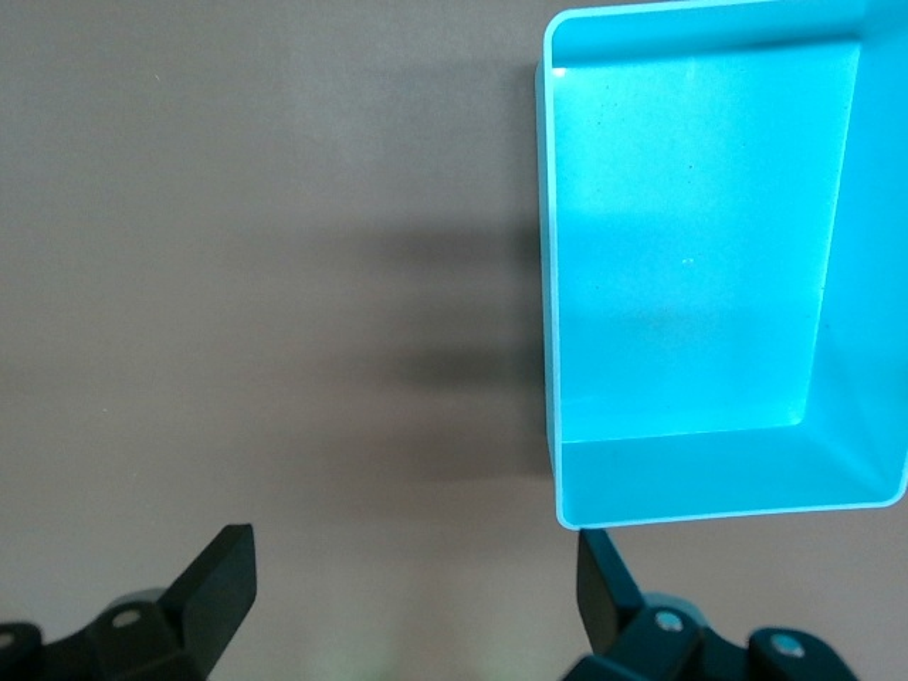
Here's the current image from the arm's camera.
To reach the blue box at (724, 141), how far do I go left or right, up or down, forward or back, in cm?
20.3 centimetres to the right; 17.6 centimetres up; 24.5 centimetres forward
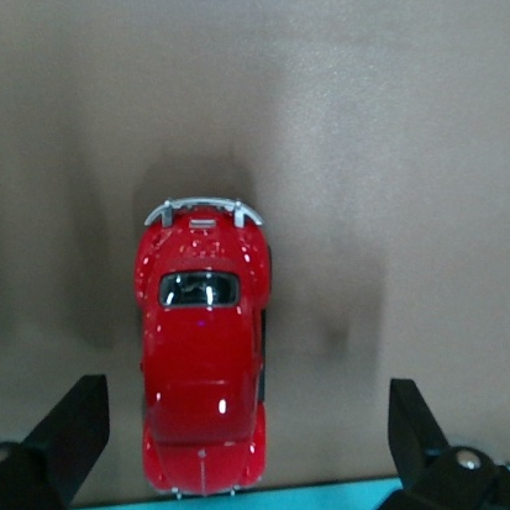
To reach the toy at (203, 257), how far do I go left or right, up or down, forward or back, in cm?
1.5 centimetres to the left; 4.8 centimetres up; 0.9 centimetres back
